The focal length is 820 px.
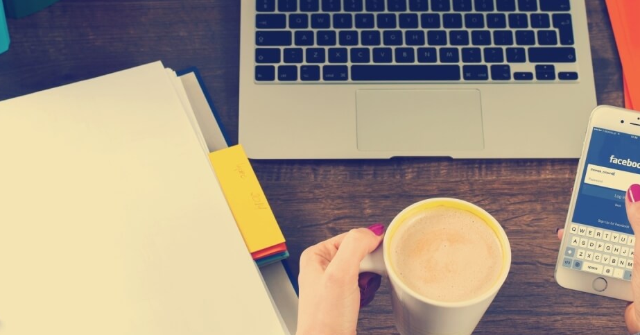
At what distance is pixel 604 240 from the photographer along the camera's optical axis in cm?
86

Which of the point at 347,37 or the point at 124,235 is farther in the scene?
the point at 347,37

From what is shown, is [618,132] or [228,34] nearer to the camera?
[618,132]

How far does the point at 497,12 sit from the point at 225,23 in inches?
13.7

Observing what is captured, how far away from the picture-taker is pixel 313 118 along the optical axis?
96 cm

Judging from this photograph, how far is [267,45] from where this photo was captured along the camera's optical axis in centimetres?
100

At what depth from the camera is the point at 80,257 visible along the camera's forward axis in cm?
83

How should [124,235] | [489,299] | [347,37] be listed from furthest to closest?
1. [347,37]
2. [124,235]
3. [489,299]

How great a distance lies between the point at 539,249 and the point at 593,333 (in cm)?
11

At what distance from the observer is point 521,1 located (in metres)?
1.02

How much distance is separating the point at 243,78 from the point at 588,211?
43 cm

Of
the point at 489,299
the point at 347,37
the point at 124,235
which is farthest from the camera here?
the point at 347,37

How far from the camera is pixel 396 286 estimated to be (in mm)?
717

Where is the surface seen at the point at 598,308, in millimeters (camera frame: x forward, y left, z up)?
(873, -302, -153)

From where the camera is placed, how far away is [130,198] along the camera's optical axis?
0.87 metres

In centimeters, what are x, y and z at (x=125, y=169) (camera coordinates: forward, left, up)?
(89, 21, 0)

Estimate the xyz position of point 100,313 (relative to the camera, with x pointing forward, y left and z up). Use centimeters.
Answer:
(81, 21, -14)

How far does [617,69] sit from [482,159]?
0.22 metres

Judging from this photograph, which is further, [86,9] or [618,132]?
[86,9]

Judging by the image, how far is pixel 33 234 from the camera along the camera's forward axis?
84 centimetres

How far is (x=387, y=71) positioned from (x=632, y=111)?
0.94ft

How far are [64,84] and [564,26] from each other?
623mm

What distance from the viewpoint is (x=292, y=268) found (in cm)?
89
